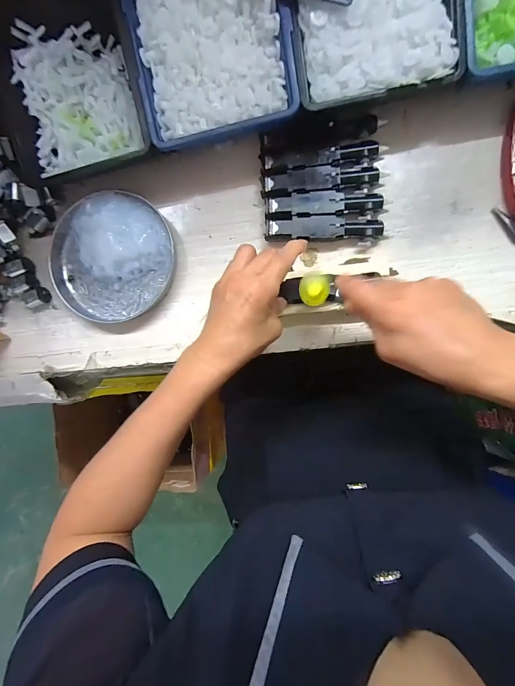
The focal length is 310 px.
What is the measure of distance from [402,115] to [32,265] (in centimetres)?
44.8

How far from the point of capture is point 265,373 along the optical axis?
39.7 cm

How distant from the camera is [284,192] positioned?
0.327m

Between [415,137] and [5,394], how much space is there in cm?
56.1

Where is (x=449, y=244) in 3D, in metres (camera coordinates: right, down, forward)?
(0.200, -0.102, 0.325)

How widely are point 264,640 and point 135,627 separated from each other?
0.351 ft

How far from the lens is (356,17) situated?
27.2cm

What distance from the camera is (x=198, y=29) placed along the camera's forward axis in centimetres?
28.3

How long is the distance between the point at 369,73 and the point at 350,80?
17 millimetres

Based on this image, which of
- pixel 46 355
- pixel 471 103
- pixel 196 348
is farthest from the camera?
pixel 46 355

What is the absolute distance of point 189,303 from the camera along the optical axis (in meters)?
0.360

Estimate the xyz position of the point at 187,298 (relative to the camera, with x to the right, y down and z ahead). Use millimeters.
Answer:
(-80, -52, 361)

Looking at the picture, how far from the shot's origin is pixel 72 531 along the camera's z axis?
10.02 inches

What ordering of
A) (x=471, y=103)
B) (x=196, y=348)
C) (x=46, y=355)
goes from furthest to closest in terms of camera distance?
1. (x=46, y=355)
2. (x=471, y=103)
3. (x=196, y=348)

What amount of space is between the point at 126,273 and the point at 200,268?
85 mm

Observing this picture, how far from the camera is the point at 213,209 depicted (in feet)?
1.168

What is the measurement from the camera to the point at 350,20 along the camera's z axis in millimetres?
274

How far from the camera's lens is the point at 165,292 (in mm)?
360

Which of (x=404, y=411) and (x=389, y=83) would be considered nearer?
(x=389, y=83)

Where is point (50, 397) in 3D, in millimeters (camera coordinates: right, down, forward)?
(-254, 67, 385)

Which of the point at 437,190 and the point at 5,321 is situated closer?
the point at 437,190

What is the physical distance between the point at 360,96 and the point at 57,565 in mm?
467

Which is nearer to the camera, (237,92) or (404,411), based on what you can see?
(237,92)
